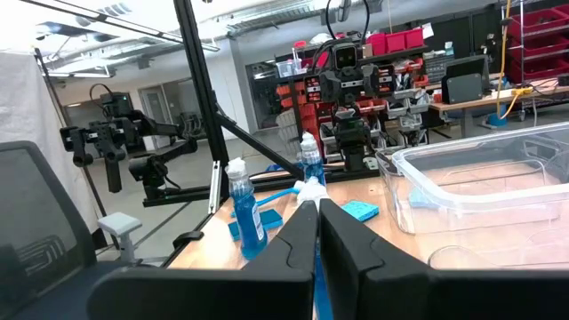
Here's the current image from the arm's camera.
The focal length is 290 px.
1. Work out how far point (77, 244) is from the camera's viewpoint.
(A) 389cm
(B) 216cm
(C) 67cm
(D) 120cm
(D) 120cm
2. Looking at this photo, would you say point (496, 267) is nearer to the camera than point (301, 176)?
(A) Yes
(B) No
(A) Yes
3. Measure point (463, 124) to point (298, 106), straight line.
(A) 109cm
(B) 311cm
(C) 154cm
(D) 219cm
(C) 154cm
